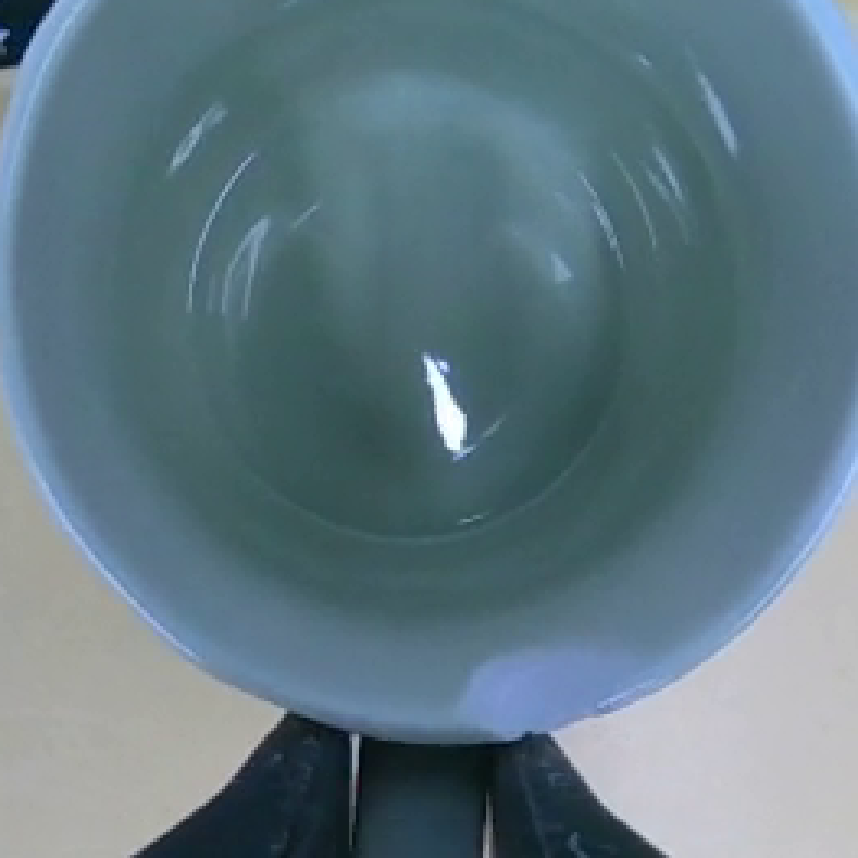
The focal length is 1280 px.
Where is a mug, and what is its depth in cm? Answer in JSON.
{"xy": [445, 239], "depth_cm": 14.6}
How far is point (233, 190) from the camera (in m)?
0.140
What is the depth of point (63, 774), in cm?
21.0
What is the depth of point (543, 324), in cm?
14.9
